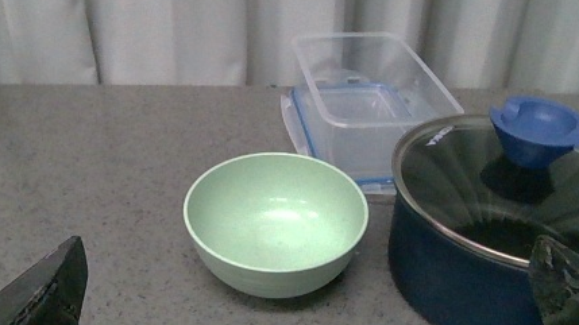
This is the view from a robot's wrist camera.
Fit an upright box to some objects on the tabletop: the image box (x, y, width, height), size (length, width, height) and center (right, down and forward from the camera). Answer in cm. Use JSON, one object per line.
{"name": "light green bowl", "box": [184, 152, 184, 146], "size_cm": [13.3, 13.1, 5.9], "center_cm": [-1.0, 5.7, 42.2]}

